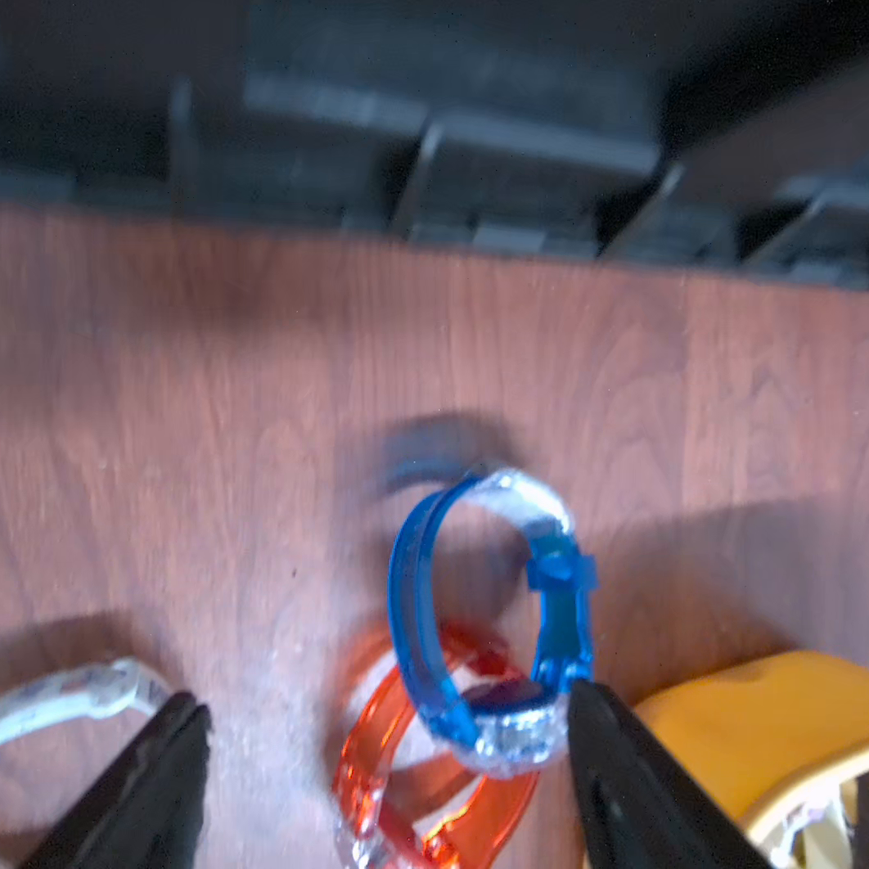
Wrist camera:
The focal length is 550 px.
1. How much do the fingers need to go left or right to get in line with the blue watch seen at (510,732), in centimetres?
That's 3.0 centimetres to the right.
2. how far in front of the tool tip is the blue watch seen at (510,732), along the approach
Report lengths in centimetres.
Looks like 3.1 centimetres.
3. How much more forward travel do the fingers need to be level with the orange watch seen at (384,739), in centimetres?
Still 3.9 centimetres.
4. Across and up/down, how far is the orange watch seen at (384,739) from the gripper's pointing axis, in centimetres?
Move 0.4 centimetres to the left and 7.3 centimetres down.
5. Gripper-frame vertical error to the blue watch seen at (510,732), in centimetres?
For the arm to point straight at the blue watch seen at (510,732), its up/down shift in the gripper's own frame is 5.8 centimetres down.
